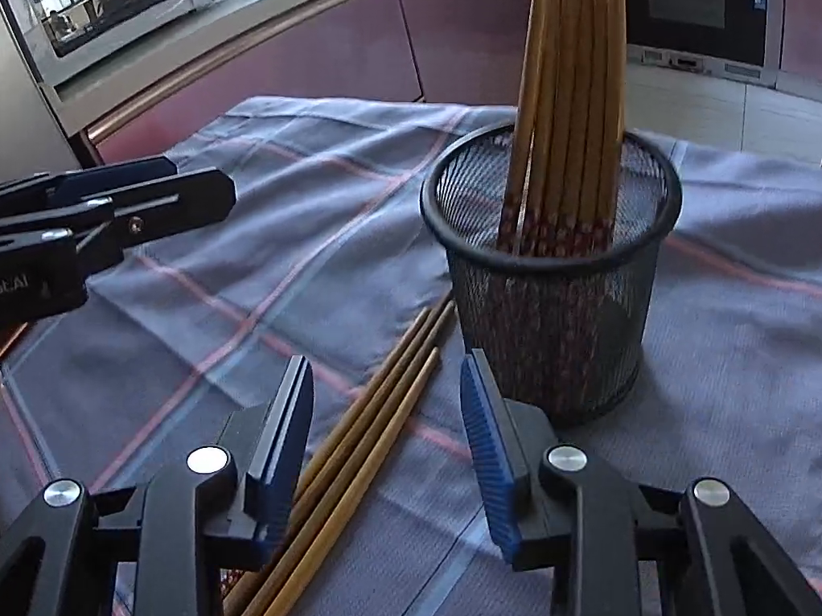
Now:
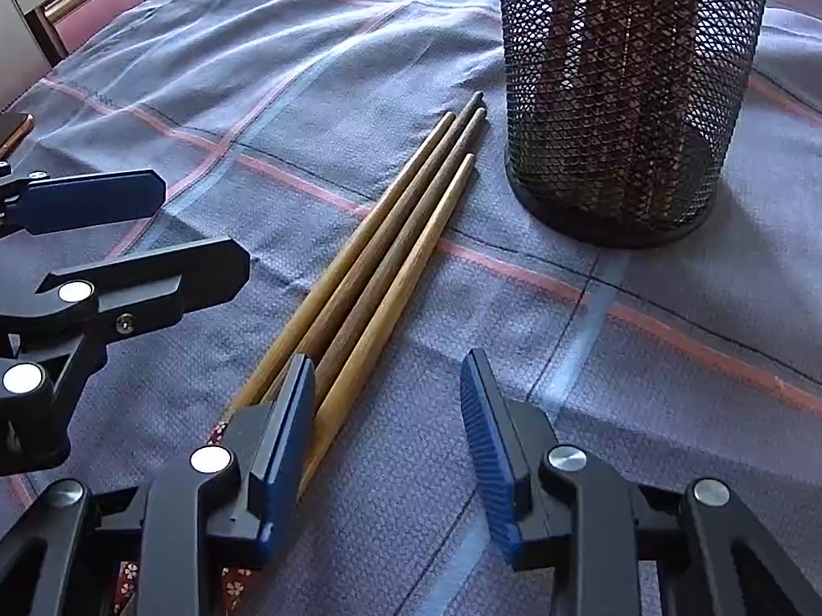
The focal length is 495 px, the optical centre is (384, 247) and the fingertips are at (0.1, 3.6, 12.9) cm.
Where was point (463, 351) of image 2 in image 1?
[415, 505]
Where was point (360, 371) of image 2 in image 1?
[343, 515]
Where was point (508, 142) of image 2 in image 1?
[465, 339]
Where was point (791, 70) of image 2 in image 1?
[736, 232]
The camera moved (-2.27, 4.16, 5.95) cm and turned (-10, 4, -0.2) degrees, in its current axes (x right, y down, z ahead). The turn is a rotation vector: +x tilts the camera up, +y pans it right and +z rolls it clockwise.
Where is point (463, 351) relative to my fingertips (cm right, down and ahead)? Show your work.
Same point in image 1: (415, 505)
Lens distortion: large, but it mostly cancels out here
With the camera's turn undone = (415, 505) rotated by (10, -4, 0.2) degrees = (379, 403)
Disparity in x = 379 - 463 = -84 px
Pixels from centre = 379 - 384 = -5 px
Depth = (focal length * move right - pixels from centre * move ahead) / disparity = (495 * (-2.27) - (-5) * 5.95) / (-84) = (-1123.65 - (-29.75)) / (-84) = -1093.9 / (-84) = 13.0 cm
Right of the camera = (x - centre x) * depth / focal length = (463 - 384) * 13.0 / 495 = 2.1 cm
Down from the camera = (y - centre y) * depth / focal length = (351 - 247) * 13.0 / 495 = 2.7 cm
Offset = (right, down, depth) - fingertips = (2.1, 2.7, 13.0) - (0.1, 3.6, 12.9) = (2.0, -0.9, 0.1) cm
Would the fingertips close on that exact spot? maybe
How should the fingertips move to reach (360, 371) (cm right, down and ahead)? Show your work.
Same point in image 1: (343, 515)
Lens distortion: too large to triangulate
Depth by eye: about 13.3 cm
Right of the camera = (x - centre x) * depth / focal length = (360 - 384) * 13.3 / 495 = -0.6 cm
Down from the camera = (y - centre y) * depth / focal length = (371 - 247) * 13.3 / 495 = 3.3 cm
Offset = (right, down, depth) - fingertips = (-0.6, 3.3, 13.3) - (0.1, 3.6, 12.9) = (-0.7, -0.3, 0.4) cm
Would the fingertips close on that exact spot? yes
